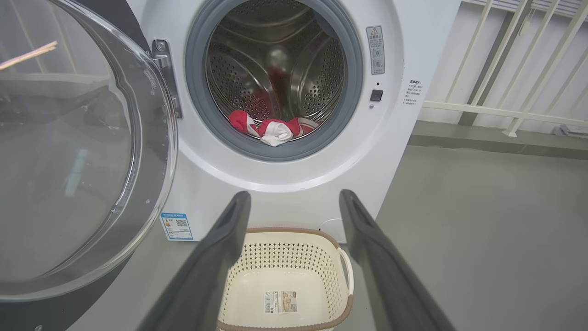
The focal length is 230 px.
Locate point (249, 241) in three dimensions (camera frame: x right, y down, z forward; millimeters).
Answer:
(-106, 196, 546)

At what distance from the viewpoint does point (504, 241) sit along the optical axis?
731 mm

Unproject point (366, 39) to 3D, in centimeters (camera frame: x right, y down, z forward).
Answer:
(12.7, -21.0, 37.9)

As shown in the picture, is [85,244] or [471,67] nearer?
[85,244]

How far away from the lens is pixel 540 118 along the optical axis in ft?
4.167

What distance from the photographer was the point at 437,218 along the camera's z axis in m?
0.807

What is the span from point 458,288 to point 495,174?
77.8cm

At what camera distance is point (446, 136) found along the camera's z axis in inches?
51.12

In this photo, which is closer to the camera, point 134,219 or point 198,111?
point 134,219

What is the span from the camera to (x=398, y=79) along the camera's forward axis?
40.9 centimetres

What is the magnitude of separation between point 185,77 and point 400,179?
0.925 meters

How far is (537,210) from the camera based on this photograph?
2.844ft

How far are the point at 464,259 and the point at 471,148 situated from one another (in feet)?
2.980

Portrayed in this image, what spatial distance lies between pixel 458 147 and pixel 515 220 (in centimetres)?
59.1

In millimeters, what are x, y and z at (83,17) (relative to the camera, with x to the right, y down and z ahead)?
(-201, -139, 200)

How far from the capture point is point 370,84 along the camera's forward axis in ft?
1.392

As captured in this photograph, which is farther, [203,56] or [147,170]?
[203,56]

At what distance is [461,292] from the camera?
579mm

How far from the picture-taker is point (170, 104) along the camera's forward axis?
276mm

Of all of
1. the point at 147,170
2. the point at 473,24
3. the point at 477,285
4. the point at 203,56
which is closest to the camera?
the point at 147,170

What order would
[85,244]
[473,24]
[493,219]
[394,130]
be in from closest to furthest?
[85,244] < [394,130] < [493,219] < [473,24]

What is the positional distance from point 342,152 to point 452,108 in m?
1.224

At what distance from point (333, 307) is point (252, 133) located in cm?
43.3
